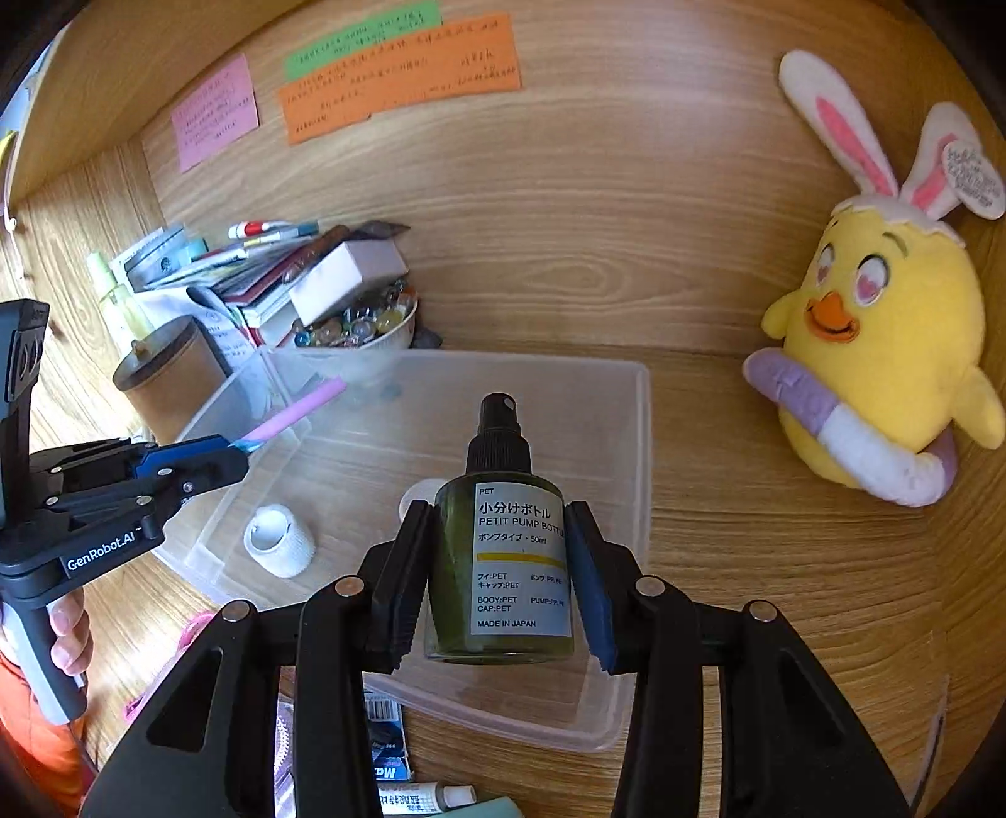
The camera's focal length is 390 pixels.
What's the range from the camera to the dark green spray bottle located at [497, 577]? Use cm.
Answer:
Depth: 8.5 centimetres.
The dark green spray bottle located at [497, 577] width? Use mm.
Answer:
It measures about 32 millimetres.
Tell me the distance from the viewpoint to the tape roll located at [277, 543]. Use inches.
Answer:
Roughly 7.0 inches.
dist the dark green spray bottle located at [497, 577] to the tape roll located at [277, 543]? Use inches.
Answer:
5.9 inches
